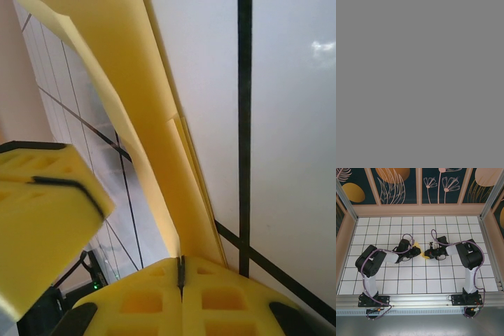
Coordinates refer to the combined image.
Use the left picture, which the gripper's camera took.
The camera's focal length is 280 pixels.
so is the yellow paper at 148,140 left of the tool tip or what Yes
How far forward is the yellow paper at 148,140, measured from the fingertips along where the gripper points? 0.017 meters
